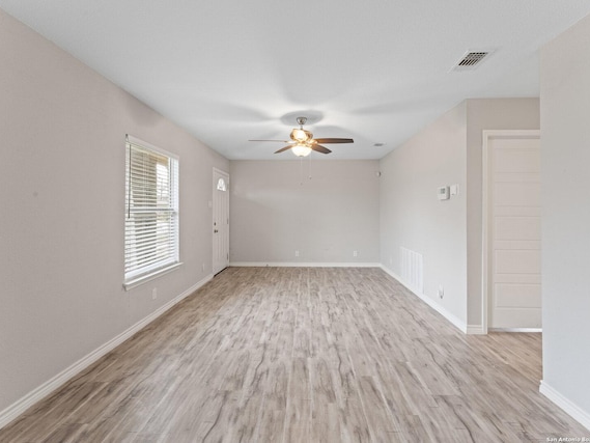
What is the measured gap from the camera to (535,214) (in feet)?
10.8

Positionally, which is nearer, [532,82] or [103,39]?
[103,39]

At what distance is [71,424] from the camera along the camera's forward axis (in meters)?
1.90

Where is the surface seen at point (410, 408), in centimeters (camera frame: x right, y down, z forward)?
(78, 127, 200)

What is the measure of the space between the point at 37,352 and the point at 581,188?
3839mm

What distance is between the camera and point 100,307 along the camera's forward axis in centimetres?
281

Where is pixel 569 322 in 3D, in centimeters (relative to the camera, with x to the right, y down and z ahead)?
(186, 68, 196)

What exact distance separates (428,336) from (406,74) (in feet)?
8.79

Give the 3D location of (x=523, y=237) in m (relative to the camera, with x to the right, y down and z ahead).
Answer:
(2.60, 0.18, 3.32)

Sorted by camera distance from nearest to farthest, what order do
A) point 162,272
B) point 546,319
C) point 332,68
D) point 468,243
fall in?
point 546,319
point 332,68
point 468,243
point 162,272

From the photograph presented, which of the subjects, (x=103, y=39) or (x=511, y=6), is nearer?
(x=511, y=6)

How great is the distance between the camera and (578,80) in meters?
1.89

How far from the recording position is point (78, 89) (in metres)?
2.55

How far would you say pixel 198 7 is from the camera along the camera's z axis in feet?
6.13

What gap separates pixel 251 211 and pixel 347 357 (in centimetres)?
519

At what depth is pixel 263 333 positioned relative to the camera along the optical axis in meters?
3.32

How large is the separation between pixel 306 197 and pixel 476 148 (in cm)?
449

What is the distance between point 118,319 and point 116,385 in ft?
2.99

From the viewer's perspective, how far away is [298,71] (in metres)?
2.66

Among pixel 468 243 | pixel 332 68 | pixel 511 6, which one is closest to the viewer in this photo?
pixel 511 6

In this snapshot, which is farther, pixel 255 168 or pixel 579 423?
pixel 255 168

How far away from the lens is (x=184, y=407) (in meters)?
2.05

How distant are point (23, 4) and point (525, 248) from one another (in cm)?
480
